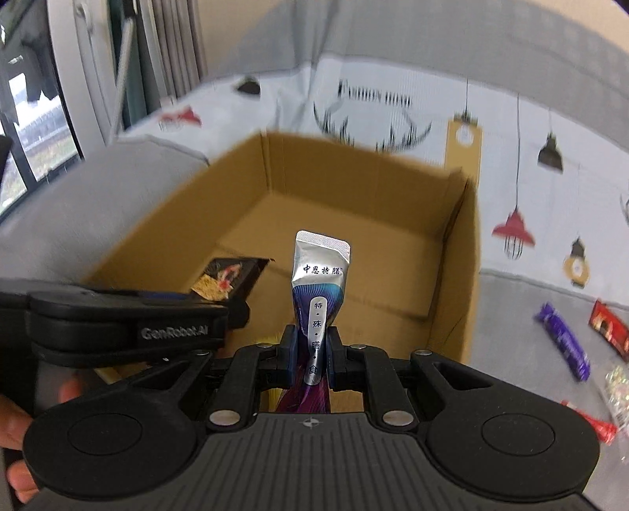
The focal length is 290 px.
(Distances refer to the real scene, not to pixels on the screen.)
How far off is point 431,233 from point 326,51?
37.5cm

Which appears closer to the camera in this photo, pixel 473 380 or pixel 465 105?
pixel 473 380

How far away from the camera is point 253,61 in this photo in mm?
504

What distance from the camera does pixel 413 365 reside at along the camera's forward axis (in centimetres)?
8.5

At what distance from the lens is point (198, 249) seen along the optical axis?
32.5 cm

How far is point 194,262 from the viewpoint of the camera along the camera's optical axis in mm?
323

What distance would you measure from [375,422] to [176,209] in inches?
11.10

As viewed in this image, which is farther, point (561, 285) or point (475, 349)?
point (561, 285)

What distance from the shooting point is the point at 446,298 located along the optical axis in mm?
265

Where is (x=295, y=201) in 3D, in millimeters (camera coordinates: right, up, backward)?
(-27, 92, -416)

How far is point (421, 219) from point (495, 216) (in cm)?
14.2

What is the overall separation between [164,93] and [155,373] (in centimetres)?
83.5

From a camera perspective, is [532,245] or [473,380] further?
[532,245]

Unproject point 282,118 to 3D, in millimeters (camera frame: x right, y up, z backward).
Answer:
(-55, 248, -451)

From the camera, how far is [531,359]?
10.48 inches

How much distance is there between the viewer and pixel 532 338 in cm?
28.5

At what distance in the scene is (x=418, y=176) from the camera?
1.044ft

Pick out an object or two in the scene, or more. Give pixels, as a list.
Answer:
- purple wrapped bar (562,342)
- red packet (607,326)
- red-tipped clear wrapper (598,425)
